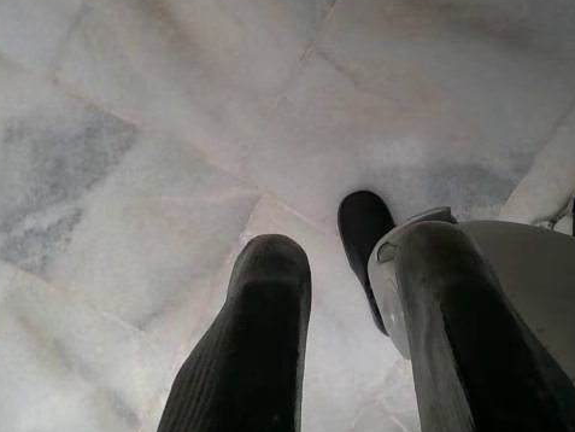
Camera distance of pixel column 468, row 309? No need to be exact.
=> Approx. 0.07 m
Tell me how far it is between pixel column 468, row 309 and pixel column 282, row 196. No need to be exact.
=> Approx. 0.56 m
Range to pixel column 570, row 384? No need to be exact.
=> Approx. 0.06 m
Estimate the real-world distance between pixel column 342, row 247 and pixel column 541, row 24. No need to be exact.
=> Approx. 0.38 m
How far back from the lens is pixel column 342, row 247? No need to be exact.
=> Approx. 0.63 m
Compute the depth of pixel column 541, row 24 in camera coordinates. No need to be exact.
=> Approx. 0.61 m
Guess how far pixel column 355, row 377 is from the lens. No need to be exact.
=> Approx. 0.64 m
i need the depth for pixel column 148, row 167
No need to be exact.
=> Approx. 0.65 m
